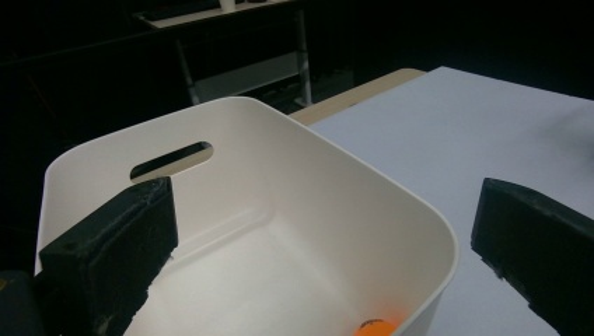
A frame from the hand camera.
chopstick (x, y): chopstick not visible
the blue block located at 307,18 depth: no blue block in this image
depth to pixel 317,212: 0.277 metres
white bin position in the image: 294,210
